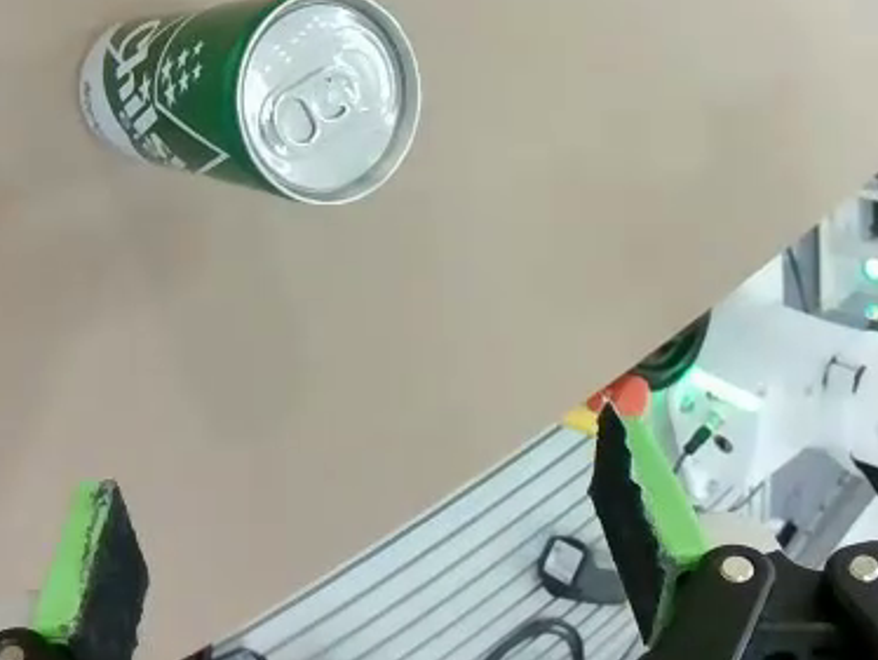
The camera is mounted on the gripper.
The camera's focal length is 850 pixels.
Planning a pinch grasp: is the can @ (x=289, y=95) narrower than the 2.3 in finger gap? Return a boolean.
Answer:
true
Report the depth value at the can @ (x=289, y=95).
Answer:
~7.8 in
